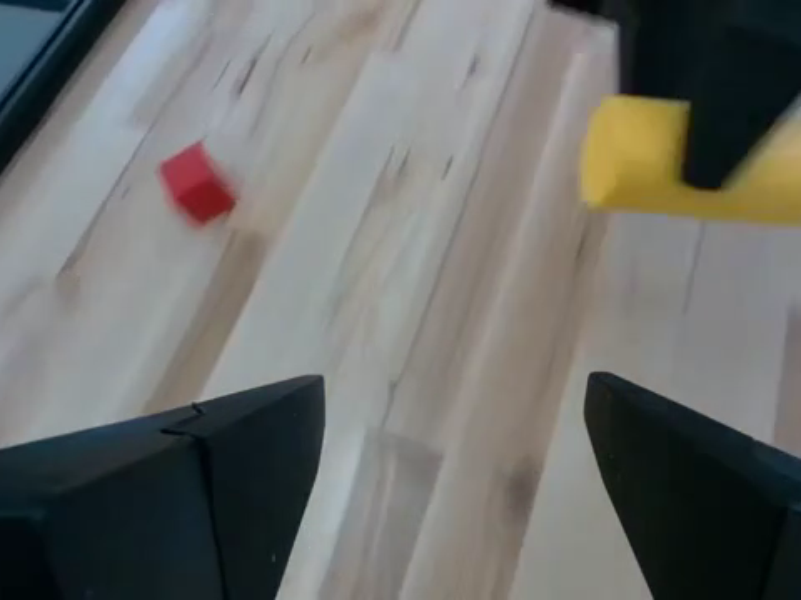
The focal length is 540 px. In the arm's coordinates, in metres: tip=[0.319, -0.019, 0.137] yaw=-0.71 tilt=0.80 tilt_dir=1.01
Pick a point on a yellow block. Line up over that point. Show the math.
Yellow block: at (785, 190)
Going straight down, the gripper lands at: (481, 489)
Offset right in the image ≈ 0.087 m
Offset up in the image ≈ 0.058 m
Image right, in the arm's axes = (cos(yaw), sin(yaw)) = (cos(-0.71), sin(-0.71)) = (0.758, -0.652)
Image up, in the arm's axes = (-sin(yaw), cos(yaw)) = (0.652, 0.758)
Move = offset right × image right + offset up × image up = 0.087 × (0.758, -0.652) + 0.058 × (0.652, 0.758) = (0.104, -0.013) m
Target = tip + move = (0.319, -0.019) + (0.104, -0.013) = (0.423, -0.032) m
Distance to move = √(0.104² + (-0.013)²) = 0.105 m
Lined up before moving (within 0.02 m)? 0.105 ≥ 0.02, so no
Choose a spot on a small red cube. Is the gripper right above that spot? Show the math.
Small red cube: at (197, 185)
Going straight down, the gripper lands at: (481, 489)
Offset right in the image ≈ -0.149 m
Offset up in the image ≈ 0.164 m
Image right, in the arm's axes = (cos(yaw), sin(yaw)) = (cos(-0.71), sin(-0.71)) = (0.758, -0.652)
Image up, in the arm's axes = (-sin(yaw), cos(yaw)) = (0.652, 0.758)
Move = offset right × image right + offset up × image up = -0.149 × (0.758, -0.652) + 0.164 × (0.652, 0.758) = (-0.006, 0.221) m
Target = tip + move = (0.319, -0.019) + (-0.006, 0.221) = (0.313, 0.202) m
Distance to move = √((-0.006)² + 0.221²) = 0.221 m
Lined up (within 0.02 m)? 0.221 ≥ 0.02, so no
